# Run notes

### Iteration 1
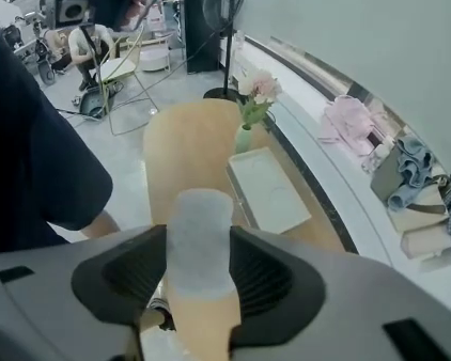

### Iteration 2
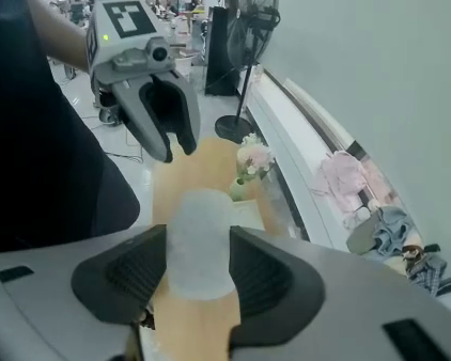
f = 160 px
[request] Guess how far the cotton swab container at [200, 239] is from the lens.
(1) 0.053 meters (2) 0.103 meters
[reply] (2)
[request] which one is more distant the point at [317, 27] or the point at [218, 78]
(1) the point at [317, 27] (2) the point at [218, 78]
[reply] (2)
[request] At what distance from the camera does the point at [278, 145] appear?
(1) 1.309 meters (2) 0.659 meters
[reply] (1)
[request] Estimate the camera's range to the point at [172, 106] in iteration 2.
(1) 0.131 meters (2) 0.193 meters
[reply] (2)
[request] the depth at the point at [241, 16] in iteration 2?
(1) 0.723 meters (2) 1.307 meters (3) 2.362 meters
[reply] (1)
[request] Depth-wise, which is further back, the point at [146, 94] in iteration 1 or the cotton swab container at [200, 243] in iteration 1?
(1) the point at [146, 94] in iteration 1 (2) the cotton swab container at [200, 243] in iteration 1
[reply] (1)
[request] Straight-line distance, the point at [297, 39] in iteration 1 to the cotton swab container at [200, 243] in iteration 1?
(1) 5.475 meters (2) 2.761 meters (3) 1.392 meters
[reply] (3)
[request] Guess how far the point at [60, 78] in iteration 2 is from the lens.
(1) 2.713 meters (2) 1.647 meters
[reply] (2)
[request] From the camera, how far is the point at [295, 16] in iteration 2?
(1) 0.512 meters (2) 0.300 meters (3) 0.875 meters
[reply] (3)
